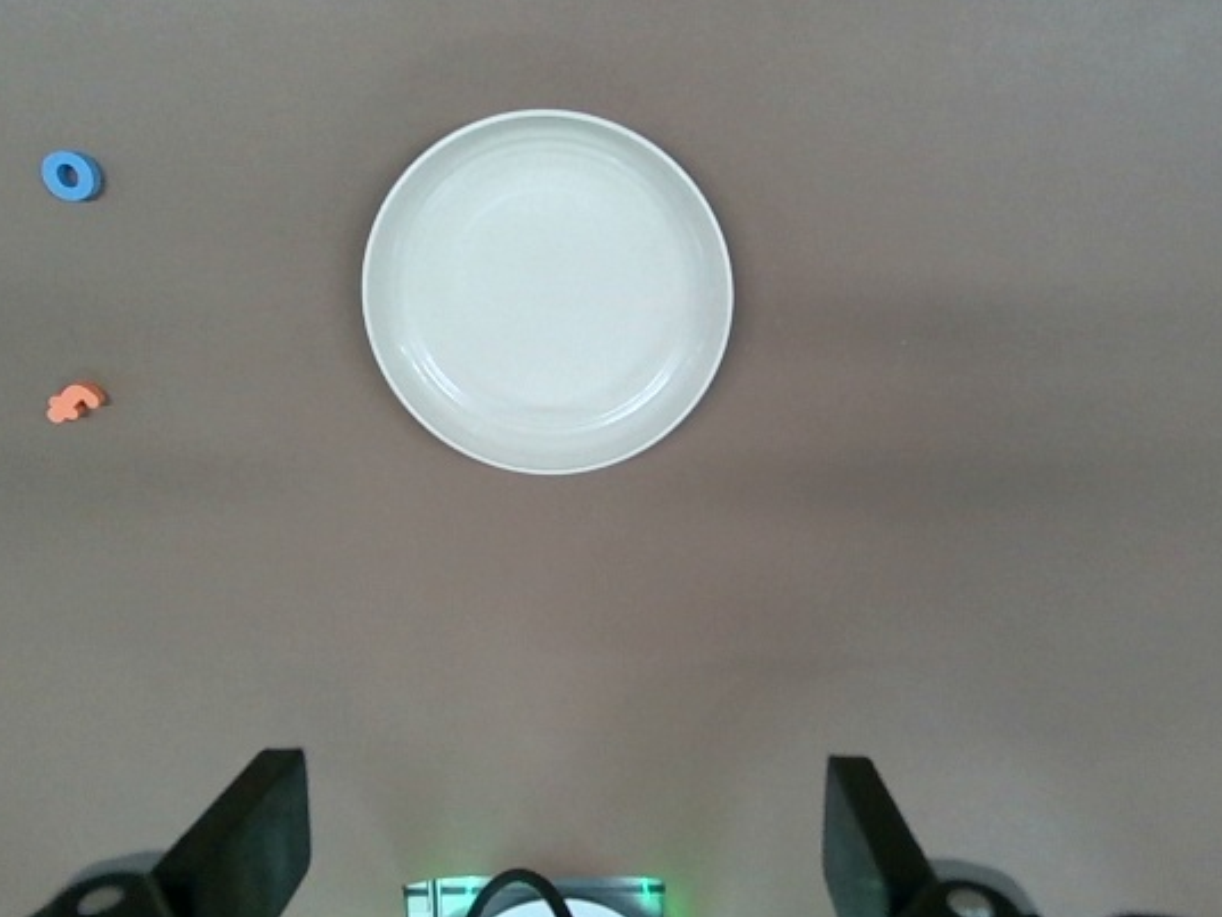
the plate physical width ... 196 mm.
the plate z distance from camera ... 488 mm.
